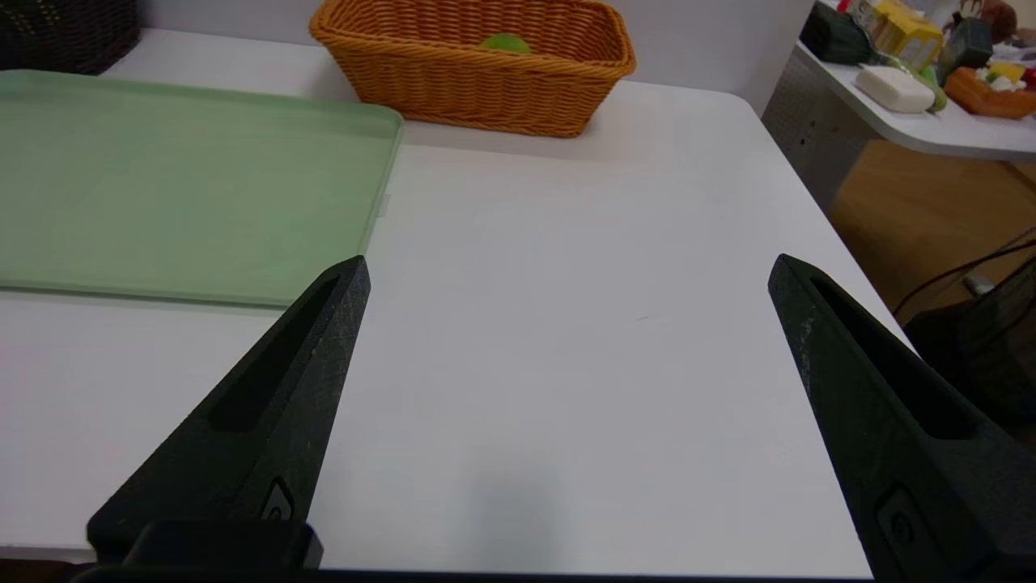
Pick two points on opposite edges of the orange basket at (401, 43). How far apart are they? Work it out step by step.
True size ≈ 26.4 cm
Edge pixels: (341, 68), (634, 68)
Apparent size = 634 - 341 = 293 px
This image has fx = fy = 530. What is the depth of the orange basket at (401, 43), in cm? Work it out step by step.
Depth = focal length * true size / apparent size = 530 * 26.4 / 293 = 47.8 cm
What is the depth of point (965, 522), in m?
0.061
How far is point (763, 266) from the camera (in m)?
0.424
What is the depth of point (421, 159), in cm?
47.8
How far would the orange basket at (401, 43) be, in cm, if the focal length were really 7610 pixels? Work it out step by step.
Depth = focal length * true size / apparent size = 7610 * 26.4 / 293 = 685.7 cm
